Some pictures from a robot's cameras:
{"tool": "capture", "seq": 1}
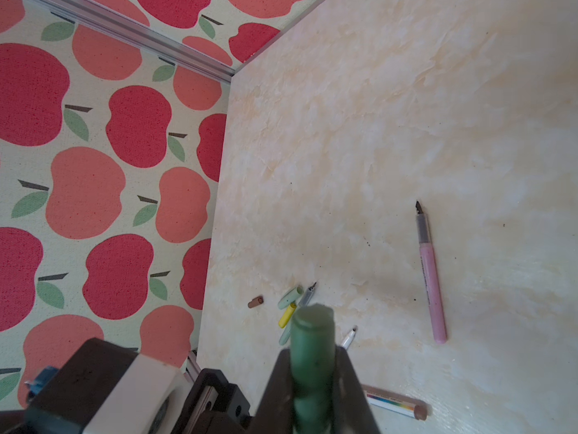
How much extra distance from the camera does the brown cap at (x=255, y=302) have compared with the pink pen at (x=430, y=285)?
0.264 metres.
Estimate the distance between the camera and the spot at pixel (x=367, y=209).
0.327 metres.
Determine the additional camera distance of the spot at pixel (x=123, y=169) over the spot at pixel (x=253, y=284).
0.144 metres.
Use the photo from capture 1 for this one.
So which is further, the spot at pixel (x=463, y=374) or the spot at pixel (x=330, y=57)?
The spot at pixel (x=330, y=57).
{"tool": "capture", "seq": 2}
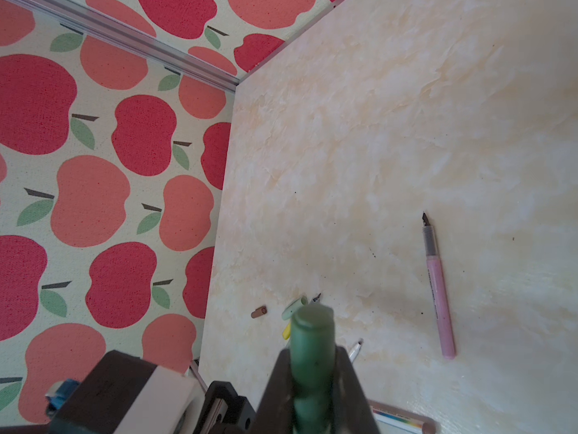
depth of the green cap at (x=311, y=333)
0.071 metres.
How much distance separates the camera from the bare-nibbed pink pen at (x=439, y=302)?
0.242 metres.
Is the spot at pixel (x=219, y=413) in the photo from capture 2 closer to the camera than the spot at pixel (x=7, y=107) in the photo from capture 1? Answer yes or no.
Yes.
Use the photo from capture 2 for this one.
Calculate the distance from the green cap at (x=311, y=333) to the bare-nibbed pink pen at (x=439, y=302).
0.220 metres.
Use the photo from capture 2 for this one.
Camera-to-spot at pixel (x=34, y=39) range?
0.594 metres.
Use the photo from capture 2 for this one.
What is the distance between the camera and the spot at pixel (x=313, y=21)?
0.506 metres.
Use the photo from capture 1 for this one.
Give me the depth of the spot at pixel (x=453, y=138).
0.249 metres.
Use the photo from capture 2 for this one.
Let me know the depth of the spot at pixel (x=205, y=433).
0.182 metres.
